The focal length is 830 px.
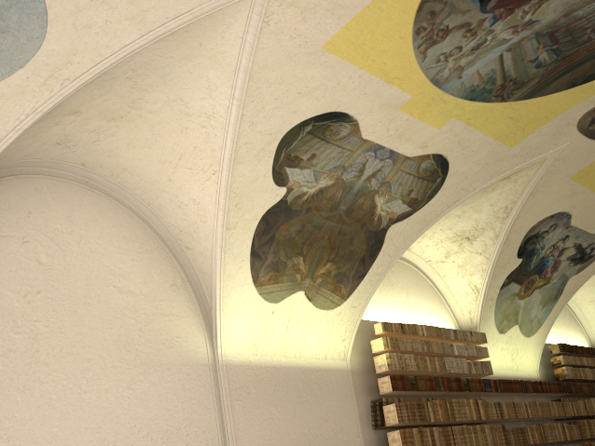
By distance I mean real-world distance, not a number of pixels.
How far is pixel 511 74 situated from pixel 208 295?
5574mm

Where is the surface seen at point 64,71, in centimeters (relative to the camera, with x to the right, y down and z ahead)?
(-246, -160, 899)

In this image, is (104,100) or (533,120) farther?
(533,120)

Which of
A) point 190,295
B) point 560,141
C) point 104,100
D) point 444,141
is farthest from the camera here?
point 560,141

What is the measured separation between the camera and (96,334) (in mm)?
10678

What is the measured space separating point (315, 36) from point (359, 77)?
1.18m

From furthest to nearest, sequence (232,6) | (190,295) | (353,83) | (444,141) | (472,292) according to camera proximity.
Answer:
(472,292)
(444,141)
(190,295)
(353,83)
(232,6)

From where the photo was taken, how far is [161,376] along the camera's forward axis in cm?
1125

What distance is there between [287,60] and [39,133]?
10.2 ft

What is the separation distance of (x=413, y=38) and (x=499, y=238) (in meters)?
7.07

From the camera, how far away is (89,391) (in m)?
10.3

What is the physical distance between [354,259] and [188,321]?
3370 mm

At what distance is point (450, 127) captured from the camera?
1307 cm

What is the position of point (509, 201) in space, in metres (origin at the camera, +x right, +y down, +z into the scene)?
(4.18, -0.42, 16.17)

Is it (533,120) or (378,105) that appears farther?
(533,120)

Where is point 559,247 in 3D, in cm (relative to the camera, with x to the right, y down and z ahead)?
(597, 55, 1862)

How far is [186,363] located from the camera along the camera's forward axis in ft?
38.3

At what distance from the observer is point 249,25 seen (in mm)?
9699

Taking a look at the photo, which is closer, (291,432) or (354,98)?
(354,98)

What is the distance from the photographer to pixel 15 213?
10.4m

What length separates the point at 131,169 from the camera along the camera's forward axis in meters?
11.4

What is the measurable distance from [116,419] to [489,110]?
7.31 m

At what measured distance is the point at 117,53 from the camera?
30.0 feet
